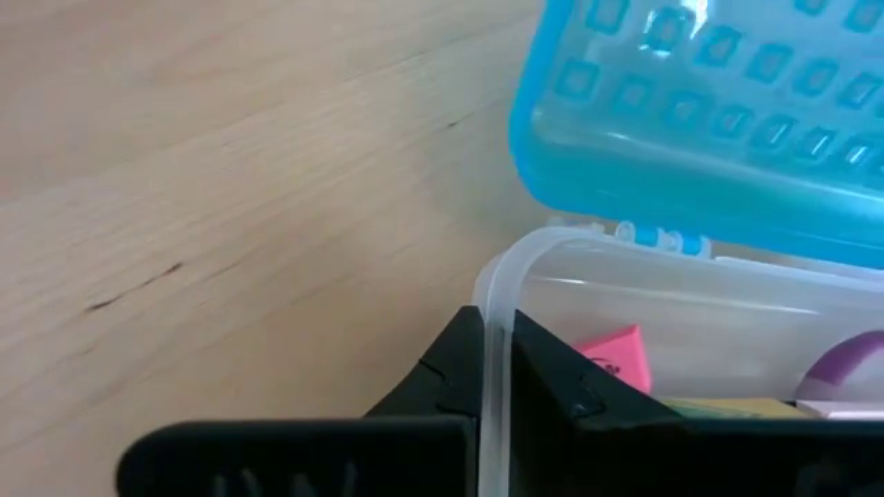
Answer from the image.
Input: Counting items across the picture from one side, which side, right or left, should you count from for the purple scissors handle at pixel (848, 354) to be counted before the pink eraser at pixel (615, 351)?
Output: Right
Input: Using only one horizontal arrow key, which one, right or left, walks a crosshair from the purple scissors handle at pixel (848, 354) onto the pink eraser at pixel (615, 351)?
Output: Left
